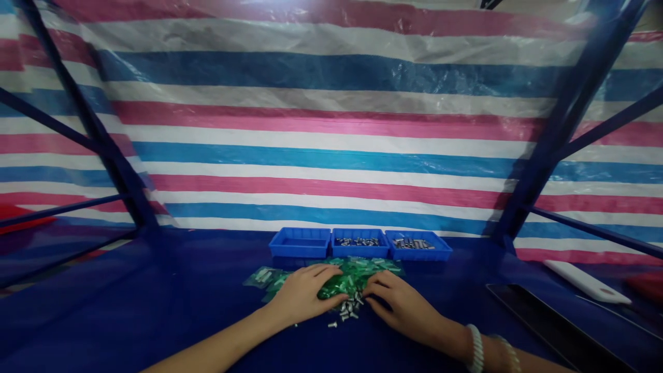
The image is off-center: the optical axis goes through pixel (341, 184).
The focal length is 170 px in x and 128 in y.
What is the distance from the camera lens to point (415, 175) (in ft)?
1.686

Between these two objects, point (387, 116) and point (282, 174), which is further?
point (282, 174)

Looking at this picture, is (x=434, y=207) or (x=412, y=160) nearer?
(x=412, y=160)

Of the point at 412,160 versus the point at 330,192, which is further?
the point at 330,192

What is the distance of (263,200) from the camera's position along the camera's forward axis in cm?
56.4

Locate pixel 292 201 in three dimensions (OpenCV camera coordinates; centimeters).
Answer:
(-16.5, 7.7, 56.3)

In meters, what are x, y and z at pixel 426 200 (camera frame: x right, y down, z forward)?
(0.276, 0.066, 0.537)

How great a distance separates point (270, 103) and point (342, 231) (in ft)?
1.644

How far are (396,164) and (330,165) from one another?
0.200m

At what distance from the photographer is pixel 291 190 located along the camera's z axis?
1.811 feet

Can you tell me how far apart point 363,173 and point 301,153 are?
206 mm

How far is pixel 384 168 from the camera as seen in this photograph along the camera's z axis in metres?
0.513

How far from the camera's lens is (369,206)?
558mm

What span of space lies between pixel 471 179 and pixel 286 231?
0.593 metres

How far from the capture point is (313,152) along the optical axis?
49.3 centimetres

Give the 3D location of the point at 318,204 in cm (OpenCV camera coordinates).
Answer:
(-7.5, 8.7, 55.8)

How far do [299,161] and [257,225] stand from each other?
34.1cm

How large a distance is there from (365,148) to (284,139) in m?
0.236

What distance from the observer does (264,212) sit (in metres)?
0.582

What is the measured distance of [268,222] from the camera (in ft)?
1.955

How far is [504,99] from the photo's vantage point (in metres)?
0.396
